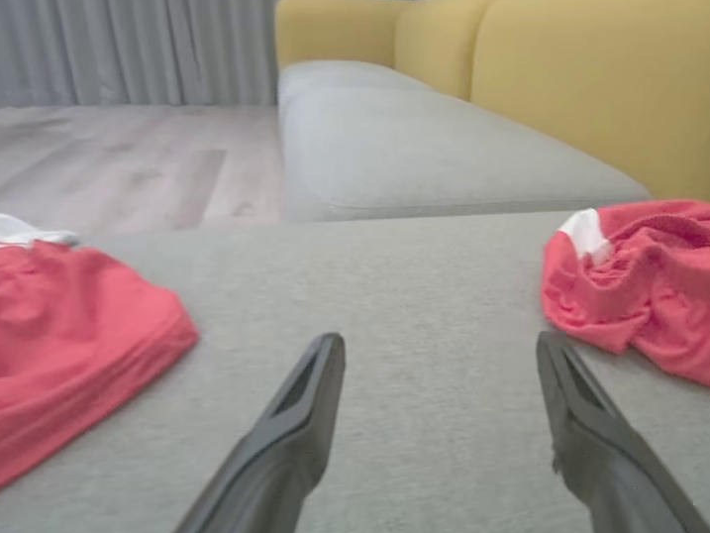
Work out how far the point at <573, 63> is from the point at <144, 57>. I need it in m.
I get 3.209 m.

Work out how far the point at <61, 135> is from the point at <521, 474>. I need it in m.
I get 3.026 m.

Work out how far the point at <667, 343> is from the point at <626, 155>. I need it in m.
I get 0.742 m.

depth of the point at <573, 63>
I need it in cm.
102.8 cm, roughly.

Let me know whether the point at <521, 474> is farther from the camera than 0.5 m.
No

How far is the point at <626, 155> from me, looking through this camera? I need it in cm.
Depth: 84.4 cm.

